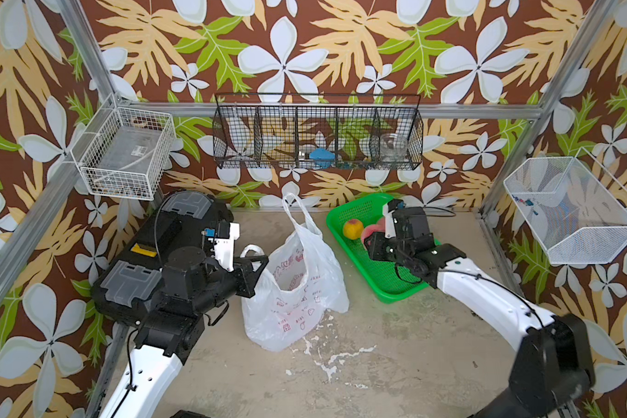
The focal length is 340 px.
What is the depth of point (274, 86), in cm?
91.0
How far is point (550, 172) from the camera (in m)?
0.97
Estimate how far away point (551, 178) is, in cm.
94.2
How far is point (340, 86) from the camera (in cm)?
91.3
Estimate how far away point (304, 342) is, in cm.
92.1
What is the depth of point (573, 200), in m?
0.86
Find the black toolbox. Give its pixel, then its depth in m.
(187, 217), 0.969 m
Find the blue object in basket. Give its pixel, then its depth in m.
(322, 158), 0.966 m
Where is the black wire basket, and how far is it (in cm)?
(277, 131), 98.7 cm
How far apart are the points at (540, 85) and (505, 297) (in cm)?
72.8
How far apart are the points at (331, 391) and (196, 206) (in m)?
0.63
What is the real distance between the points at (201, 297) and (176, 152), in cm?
67.8
